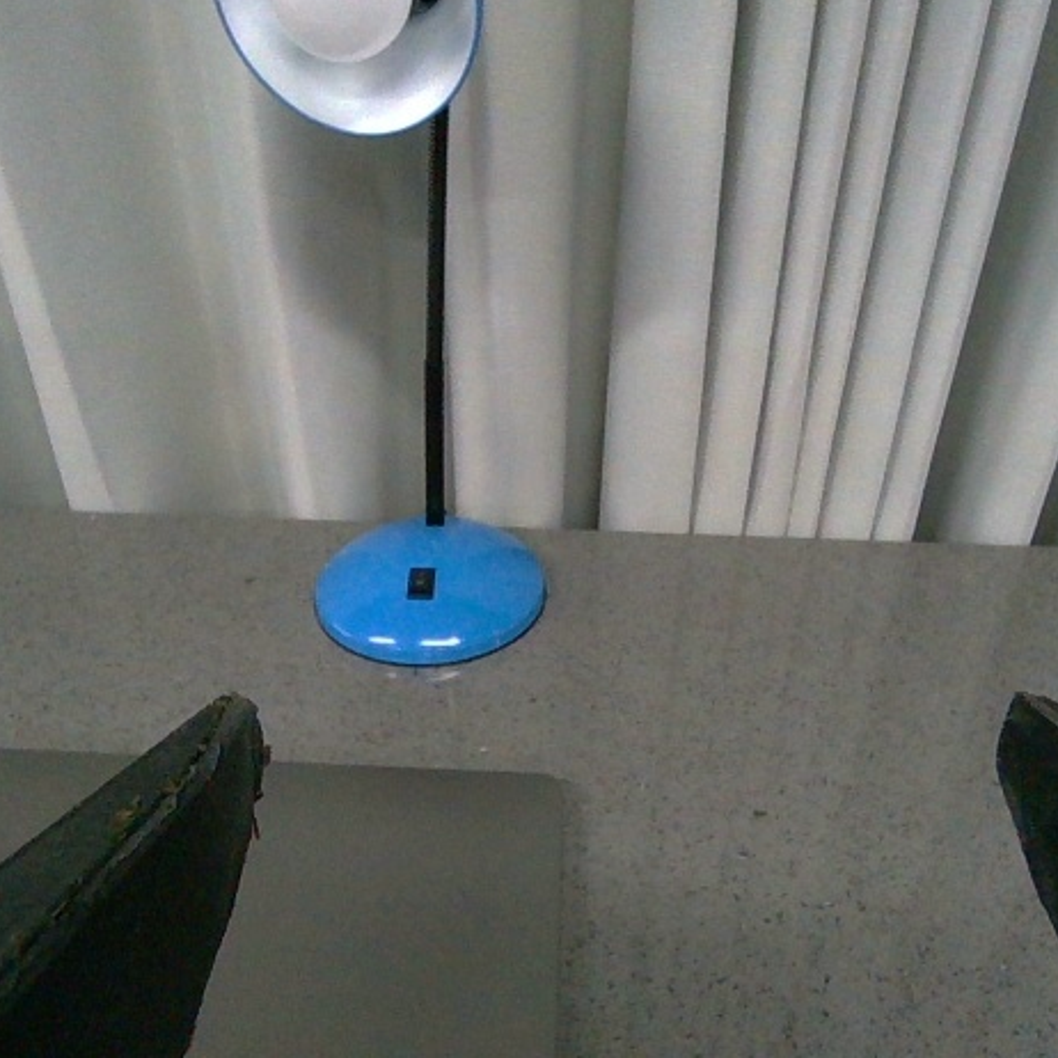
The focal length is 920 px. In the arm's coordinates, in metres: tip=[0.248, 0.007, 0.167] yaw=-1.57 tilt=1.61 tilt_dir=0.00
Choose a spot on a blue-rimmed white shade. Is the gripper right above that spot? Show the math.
Blue-rimmed white shade: pixel (385, 95)
Going straight down, the gripper lands: below the picture
Offset right in the picture ≈ -0.073 m
Offset up in the picture ≈ 0.358 m
Picture right, in the arm's axes = (cos(yaw), sin(yaw)) = (cos(-1.57), sin(-1.57)) = (0.001, -1.000)
Picture up, in the arm's axes = (-sin(yaw), cos(yaw)) = (1.000, 0.001)
Move = offset right · picture right + offset up · picture up = -0.073 · (0.001, -1.000) + 0.358 · (1.000, 0.001) = (0.358, 0.073) m
Goal = tip + move = (0.248, 0.007) + (0.358, 0.073) = (0.606, 0.080) m
Distance to move = √(0.358² + 0.073²) = 0.365 m
Lined up (within 0.02 m)? 0.365 ≥ 0.02, so no
